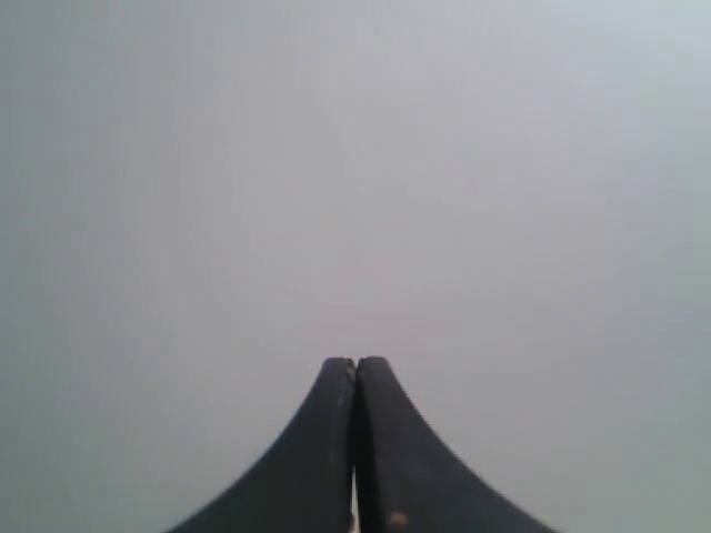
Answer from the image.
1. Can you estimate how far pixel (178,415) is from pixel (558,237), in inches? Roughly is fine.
Roughly 18in.
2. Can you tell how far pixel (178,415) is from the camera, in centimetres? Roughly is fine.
Roughly 63cm.
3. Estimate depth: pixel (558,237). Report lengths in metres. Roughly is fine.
Roughly 0.60m.
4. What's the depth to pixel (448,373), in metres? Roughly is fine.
Roughly 0.61m.
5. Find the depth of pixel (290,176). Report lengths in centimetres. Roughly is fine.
Roughly 62cm.
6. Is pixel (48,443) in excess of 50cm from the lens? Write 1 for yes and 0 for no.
1
